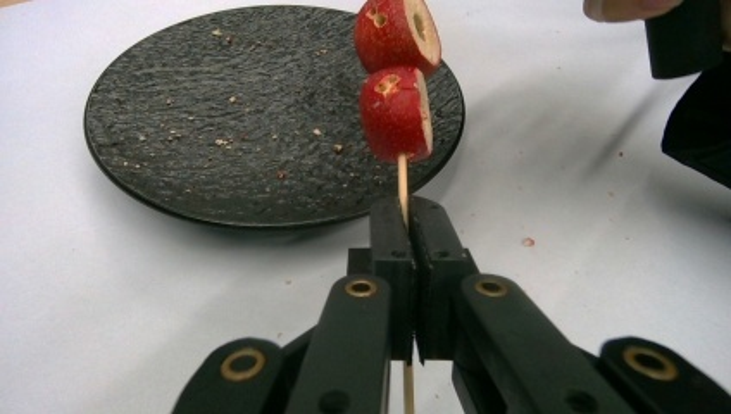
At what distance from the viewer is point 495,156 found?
22.8 cm

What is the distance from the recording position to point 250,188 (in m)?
0.178

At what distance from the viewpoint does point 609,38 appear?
336 millimetres

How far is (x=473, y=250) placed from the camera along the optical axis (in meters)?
0.183

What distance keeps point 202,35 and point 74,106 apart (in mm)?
91

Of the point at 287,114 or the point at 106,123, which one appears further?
the point at 287,114

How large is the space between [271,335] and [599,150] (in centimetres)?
22.4

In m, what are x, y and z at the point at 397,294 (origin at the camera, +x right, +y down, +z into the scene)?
(0.007, 0.018, 0.079)

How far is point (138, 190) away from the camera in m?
0.160

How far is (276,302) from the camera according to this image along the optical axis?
159 mm

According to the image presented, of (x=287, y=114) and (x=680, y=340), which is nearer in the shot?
(x=680, y=340)

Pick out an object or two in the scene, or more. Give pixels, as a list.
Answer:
- thin wooden skewer (400, 183)

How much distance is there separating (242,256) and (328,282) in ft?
0.136

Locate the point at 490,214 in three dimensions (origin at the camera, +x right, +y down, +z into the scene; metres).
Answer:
(0.066, 0.004, 0.198)

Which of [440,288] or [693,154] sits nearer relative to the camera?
[440,288]

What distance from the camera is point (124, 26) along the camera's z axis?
287 mm

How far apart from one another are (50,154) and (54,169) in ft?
0.044

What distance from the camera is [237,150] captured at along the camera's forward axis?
0.198 m
